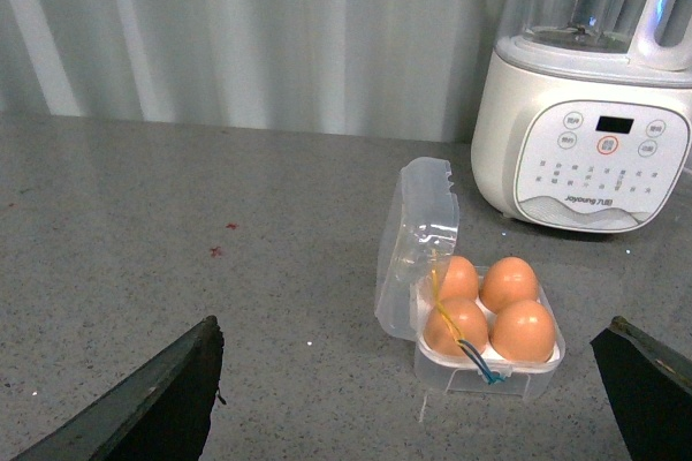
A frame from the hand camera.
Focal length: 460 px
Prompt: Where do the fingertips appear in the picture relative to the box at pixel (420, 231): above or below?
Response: below

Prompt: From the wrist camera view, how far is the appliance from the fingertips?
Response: 0.423 m

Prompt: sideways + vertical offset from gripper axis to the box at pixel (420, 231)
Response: 0.020 m right, 0.053 m down

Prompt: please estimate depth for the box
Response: 0.250 m

